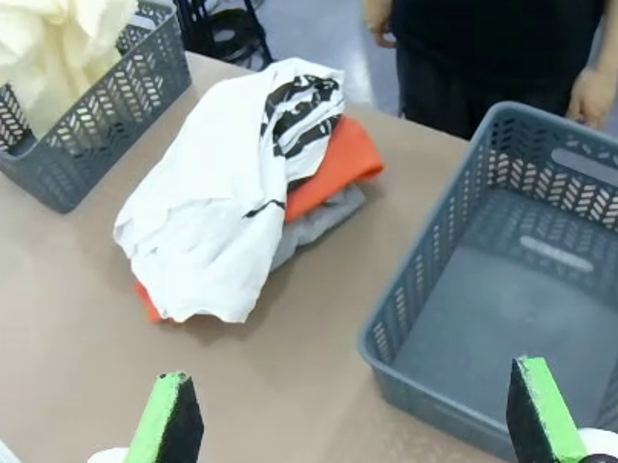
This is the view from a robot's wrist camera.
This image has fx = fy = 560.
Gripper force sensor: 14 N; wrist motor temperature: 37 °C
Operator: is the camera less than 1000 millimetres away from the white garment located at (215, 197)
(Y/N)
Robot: Y
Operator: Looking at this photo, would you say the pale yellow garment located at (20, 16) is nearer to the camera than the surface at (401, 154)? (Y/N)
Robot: Y
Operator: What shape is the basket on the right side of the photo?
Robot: It is rectangular with rounded corners.
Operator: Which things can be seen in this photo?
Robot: There are two grey baskets, a pile of white, orange and grey cloth, some pale yellow cloth, a tan table, part of a person and green-tipped gripper fingers.
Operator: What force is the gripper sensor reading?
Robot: The gripper force sensor reads 14 N.
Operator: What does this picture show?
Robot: A robot's green-tipped gripper is over a tan table that holds a pile of cloth items between two grey plastic baskets, with a person in dark clothes standing on the far side.
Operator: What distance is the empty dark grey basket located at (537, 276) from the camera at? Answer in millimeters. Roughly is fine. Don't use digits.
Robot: Five hundred forty-six millimetres
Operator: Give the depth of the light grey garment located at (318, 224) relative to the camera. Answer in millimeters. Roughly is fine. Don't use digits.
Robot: Five hundred ninety-four millimetres
